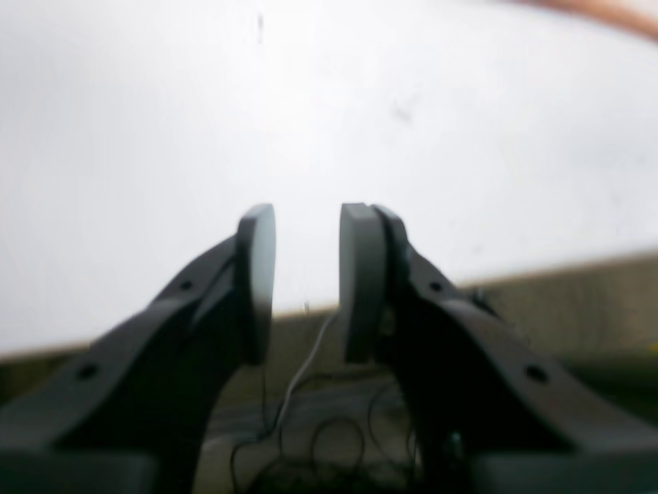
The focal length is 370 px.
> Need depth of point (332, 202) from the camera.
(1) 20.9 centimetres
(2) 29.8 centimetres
1
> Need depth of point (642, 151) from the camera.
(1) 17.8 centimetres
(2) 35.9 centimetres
1
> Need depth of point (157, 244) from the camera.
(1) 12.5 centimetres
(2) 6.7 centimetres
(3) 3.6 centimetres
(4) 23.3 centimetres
4
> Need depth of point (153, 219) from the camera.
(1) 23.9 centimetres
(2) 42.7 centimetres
1
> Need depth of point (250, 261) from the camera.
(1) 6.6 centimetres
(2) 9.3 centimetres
2
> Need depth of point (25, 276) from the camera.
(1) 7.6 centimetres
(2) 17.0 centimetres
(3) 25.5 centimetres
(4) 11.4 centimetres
3
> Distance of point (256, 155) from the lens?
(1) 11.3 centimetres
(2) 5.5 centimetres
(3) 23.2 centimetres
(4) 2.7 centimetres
3
